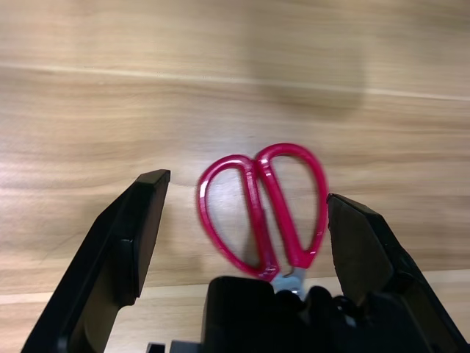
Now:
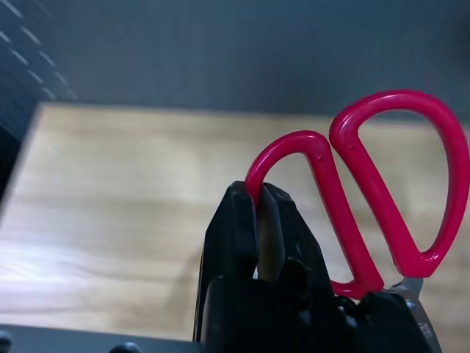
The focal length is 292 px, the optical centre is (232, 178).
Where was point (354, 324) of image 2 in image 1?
on the gripper
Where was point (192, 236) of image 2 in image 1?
[54, 136]
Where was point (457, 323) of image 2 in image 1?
hidden
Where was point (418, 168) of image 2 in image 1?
[365, 46]
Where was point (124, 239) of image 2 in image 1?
out of view
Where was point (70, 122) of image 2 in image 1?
out of view
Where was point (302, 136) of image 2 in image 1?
moved
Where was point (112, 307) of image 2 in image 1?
out of view
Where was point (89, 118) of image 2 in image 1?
out of view
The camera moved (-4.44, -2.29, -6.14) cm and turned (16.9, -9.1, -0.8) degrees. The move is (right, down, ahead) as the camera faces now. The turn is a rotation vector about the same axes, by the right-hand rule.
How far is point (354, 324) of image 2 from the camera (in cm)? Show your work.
In image 1: it moves with the camera, so can't triangulate
Depth by eye ≈ 6.3 cm
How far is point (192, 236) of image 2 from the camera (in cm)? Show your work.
In image 1: (54, 136)
Lens distortion: small
Without the rotation = (54, 136) rotated by (-16.9, 9.1, 0.8) degrees = (113, 221)
Parallax in x = 113 - 192 = -79 px
Pixels from centre = 113 - 232 = -119 px
Depth = (focal length × move right - pixels from centre × move ahead) / parallax = (292 × (-4.44) - (-119) × (-6.14)) / (-79) = (-1296.48 - 730.66) / (-79) = -2027.14 / (-79) = 25.7 cm
